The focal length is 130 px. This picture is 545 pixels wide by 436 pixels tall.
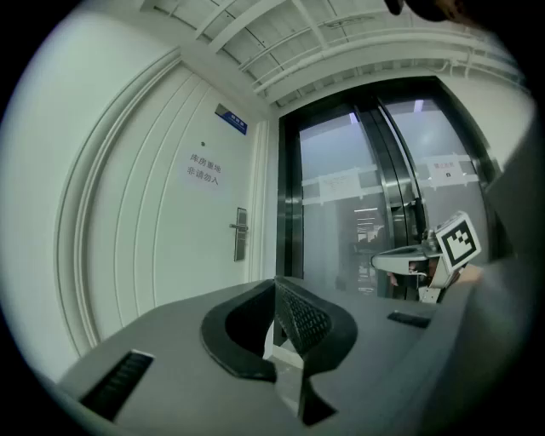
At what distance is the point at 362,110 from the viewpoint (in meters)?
0.937

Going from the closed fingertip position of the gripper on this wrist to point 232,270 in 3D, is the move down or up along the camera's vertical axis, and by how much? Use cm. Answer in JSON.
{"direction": "down", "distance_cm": 26.7}

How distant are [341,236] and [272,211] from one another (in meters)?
0.580

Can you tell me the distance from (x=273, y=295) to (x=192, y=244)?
0.599m

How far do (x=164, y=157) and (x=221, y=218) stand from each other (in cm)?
42.8

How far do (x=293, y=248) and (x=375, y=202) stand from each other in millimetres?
758

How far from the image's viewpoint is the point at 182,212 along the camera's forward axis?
52.4 centimetres

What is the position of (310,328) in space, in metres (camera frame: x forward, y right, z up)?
(0.063, 0.022, -0.069)

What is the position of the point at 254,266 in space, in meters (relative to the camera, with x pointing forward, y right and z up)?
(0.806, -0.132, -0.323)

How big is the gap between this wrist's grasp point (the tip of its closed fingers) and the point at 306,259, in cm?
99.2

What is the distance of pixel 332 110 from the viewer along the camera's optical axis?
3.706 ft

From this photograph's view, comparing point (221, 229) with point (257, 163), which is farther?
point (257, 163)

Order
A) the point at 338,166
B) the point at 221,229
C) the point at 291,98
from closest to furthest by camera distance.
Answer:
the point at 221,229 < the point at 338,166 < the point at 291,98

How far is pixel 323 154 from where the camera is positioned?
1.108 meters

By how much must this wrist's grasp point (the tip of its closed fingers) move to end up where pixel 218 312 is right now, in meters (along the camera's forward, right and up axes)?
(-0.054, -0.038, 0.002)

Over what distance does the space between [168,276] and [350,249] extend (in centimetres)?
110.0

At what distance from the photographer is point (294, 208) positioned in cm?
117.0

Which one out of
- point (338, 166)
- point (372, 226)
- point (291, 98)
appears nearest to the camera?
point (372, 226)

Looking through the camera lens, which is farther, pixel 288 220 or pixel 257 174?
pixel 288 220

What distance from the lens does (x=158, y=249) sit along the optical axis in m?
0.418

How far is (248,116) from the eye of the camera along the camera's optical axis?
95.4 cm

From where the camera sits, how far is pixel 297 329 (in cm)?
7.3

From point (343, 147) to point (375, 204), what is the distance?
587mm

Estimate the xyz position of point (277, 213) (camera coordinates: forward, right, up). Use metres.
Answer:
(1.114, 0.026, 0.033)

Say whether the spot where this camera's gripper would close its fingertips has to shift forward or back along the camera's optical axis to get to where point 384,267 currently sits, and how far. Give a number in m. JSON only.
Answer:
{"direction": "forward", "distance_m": 0.072}

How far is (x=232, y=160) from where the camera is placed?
79.6cm

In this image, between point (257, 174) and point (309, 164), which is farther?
point (309, 164)
